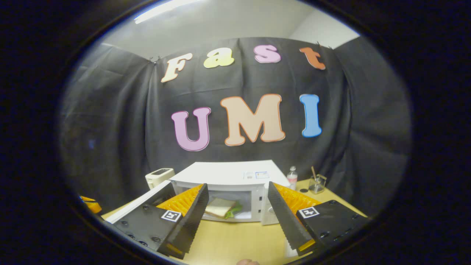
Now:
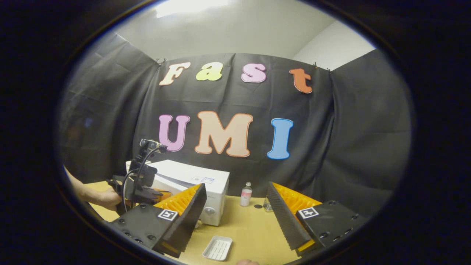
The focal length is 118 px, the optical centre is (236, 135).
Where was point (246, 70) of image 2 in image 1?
[258, 52]
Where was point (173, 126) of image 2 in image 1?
[192, 123]
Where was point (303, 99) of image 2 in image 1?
[321, 75]
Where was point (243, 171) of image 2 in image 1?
[283, 156]
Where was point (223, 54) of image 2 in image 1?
[226, 40]
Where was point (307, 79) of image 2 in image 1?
[317, 57]
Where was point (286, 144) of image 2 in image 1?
[317, 119]
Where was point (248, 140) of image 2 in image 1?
[281, 121]
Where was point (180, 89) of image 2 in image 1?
[189, 81]
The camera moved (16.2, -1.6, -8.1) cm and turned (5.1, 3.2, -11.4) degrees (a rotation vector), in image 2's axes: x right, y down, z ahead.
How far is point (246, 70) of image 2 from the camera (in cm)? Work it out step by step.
Match in image 1: (258, 52)
Lens distortion: too large to triangulate
Depth by eye ≈ 77.4 cm
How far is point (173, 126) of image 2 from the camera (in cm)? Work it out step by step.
Match in image 1: (192, 123)
Lens distortion: too large to triangulate
Depth by eye ≈ 78.0 cm
